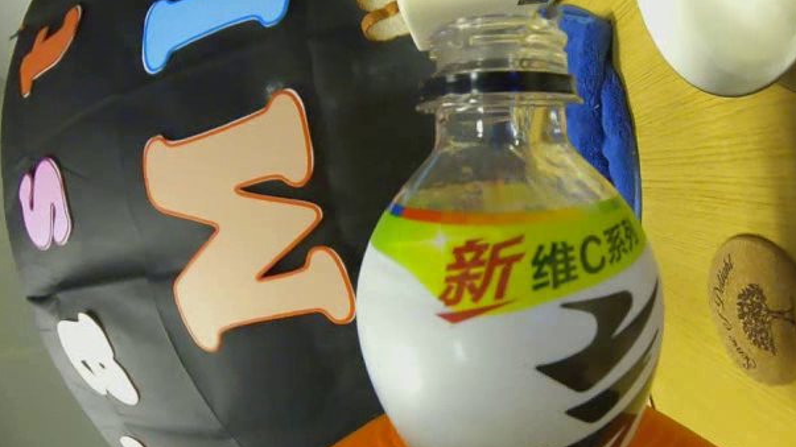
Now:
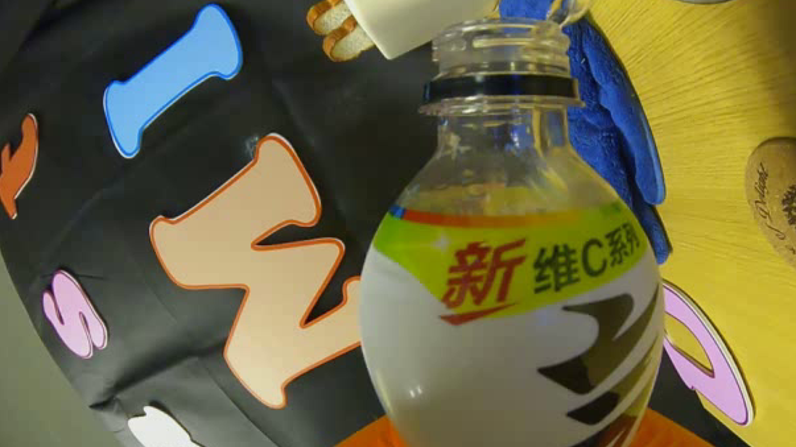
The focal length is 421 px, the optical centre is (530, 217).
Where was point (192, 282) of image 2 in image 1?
[167, 207]
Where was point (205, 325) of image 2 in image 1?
[166, 251]
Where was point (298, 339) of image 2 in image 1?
[250, 291]
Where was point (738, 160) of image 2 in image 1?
[710, 244]
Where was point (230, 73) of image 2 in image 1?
[270, 21]
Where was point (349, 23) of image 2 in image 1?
[392, 7]
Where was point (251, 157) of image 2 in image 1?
[263, 105]
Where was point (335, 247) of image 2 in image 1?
[314, 212]
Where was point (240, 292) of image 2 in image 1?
[210, 229]
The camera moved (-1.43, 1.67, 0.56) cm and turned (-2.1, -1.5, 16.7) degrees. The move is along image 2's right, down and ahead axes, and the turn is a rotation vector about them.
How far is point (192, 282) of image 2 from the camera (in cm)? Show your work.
Match in image 1: (167, 207)
Lens distortion: too large to triangulate
Depth by eye ≈ 49.7 cm
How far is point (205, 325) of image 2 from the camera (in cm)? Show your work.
Match in image 1: (166, 251)
Lens distortion: too large to triangulate
Depth by eye ≈ 50.8 cm
